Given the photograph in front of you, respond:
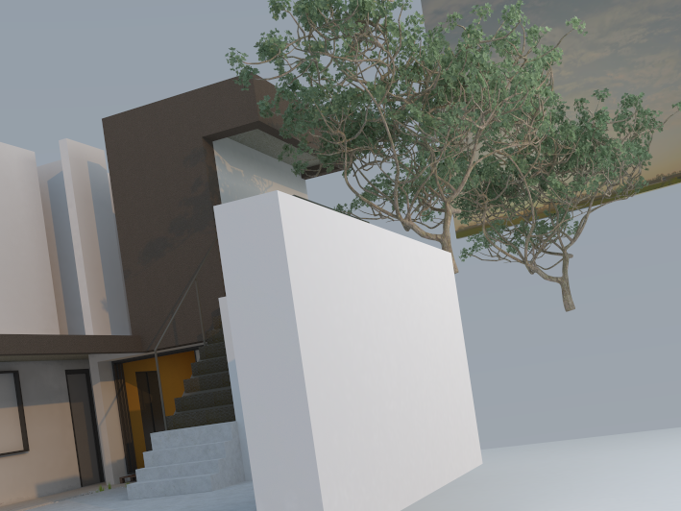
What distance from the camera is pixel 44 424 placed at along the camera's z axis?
45.0 feet

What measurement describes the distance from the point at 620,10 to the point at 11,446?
57.7ft

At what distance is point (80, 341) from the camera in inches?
474

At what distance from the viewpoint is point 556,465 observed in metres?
13.1

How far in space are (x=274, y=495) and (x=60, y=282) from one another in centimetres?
1108

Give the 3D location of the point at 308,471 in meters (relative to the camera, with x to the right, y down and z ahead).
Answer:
(-0.21, 1.39, 5.36)

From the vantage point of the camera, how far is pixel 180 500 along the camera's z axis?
8.77 metres

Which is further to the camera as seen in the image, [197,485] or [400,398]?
[197,485]

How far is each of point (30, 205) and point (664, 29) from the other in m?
15.3

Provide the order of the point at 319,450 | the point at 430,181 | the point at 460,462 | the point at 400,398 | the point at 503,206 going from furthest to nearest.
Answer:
the point at 503,206
the point at 430,181
the point at 460,462
the point at 400,398
the point at 319,450

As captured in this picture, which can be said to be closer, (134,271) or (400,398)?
(400,398)

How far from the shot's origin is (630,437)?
15750 mm

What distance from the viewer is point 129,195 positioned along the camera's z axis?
537 inches

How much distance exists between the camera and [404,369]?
287 inches

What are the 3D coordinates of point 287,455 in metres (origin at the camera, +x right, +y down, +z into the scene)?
(-0.35, 1.30, 5.43)

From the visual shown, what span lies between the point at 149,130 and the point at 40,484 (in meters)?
5.86

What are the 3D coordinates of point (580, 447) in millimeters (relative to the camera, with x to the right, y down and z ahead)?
(4463, 3535, 15336)

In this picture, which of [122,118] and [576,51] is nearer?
[122,118]

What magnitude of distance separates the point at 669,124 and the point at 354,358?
17.2 metres

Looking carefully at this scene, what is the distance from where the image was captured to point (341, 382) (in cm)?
596

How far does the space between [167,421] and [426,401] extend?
4.35 metres

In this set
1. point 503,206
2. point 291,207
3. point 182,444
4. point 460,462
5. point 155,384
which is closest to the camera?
point 291,207

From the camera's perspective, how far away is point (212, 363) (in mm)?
11404
